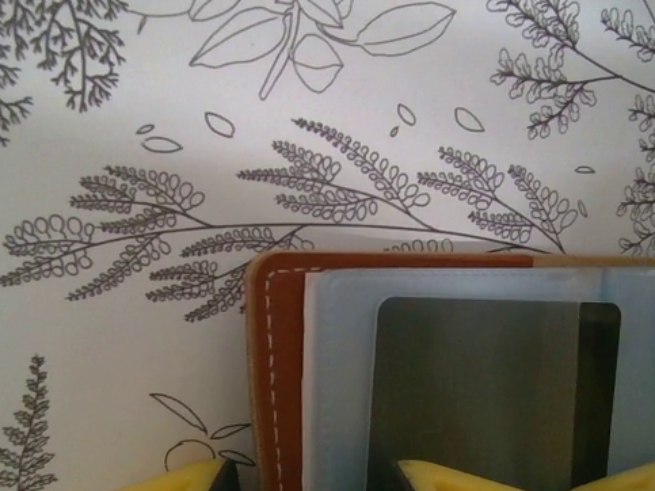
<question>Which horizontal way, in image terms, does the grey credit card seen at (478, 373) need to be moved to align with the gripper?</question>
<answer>Left.</answer>
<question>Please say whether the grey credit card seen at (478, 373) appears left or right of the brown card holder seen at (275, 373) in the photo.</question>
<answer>Right.</answer>
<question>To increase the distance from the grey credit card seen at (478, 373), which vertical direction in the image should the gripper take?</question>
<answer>Down.</answer>
